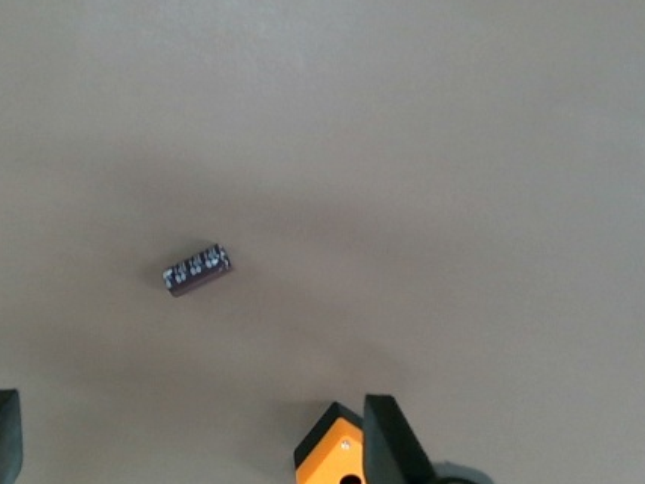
The distance from the fingertips to the small black component at (207, 265) is 15.6 inches.
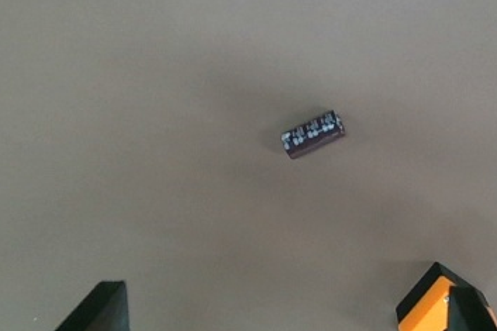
The distance from the fingertips to the small black component at (317, 133) is 15.5 inches.
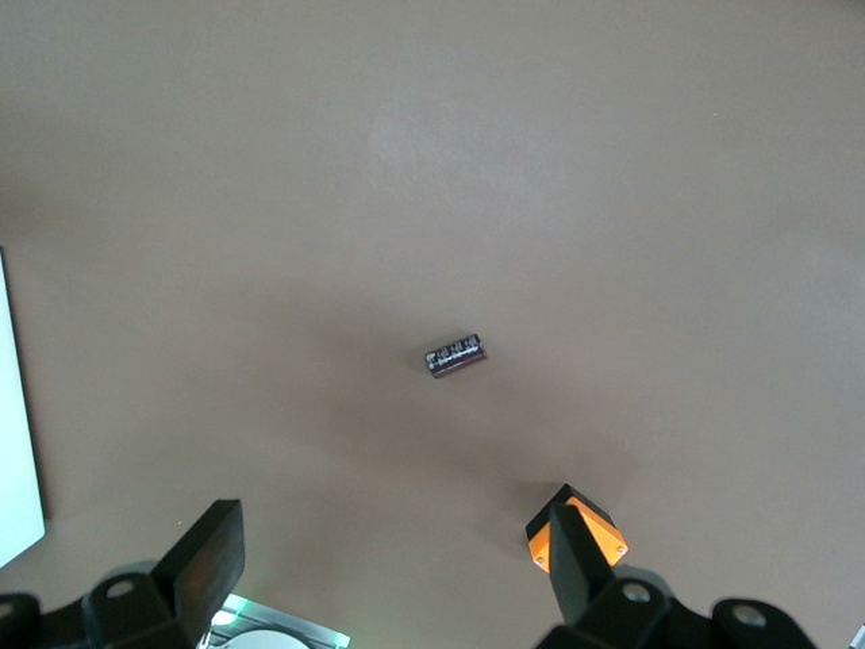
The distance from the fingertips to the small black component at (464, 352) is 15.9 inches.
